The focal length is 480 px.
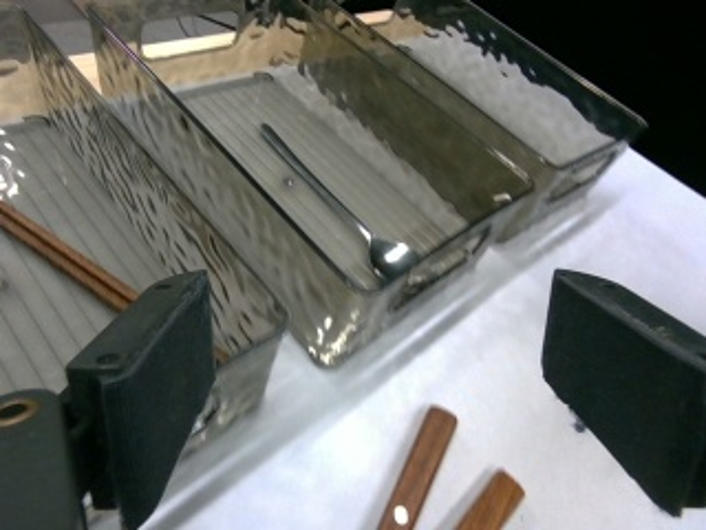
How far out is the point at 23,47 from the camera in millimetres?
284

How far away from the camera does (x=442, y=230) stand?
0.355 metres

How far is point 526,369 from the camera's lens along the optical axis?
29.8cm

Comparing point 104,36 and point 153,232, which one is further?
point 104,36

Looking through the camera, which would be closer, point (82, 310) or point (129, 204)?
point (82, 310)

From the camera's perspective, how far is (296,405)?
0.802ft

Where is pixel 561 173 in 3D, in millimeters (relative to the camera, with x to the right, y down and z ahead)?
(134, -59, 311)

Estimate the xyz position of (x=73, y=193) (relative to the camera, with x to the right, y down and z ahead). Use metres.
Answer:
(-0.171, -0.044, 0.288)

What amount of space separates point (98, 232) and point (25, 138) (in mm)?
96

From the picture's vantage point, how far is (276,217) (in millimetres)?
222

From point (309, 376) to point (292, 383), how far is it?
0.41 inches

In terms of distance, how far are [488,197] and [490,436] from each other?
147 mm

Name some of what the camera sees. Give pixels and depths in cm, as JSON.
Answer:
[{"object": "metal spoon", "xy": [338, 210], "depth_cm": 34.0}]

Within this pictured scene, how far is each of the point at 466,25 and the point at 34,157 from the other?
0.395 m

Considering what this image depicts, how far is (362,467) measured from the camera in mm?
234

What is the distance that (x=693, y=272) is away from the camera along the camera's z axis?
409 millimetres

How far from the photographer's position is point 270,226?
0.231 meters

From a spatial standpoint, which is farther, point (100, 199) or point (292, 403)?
point (100, 199)
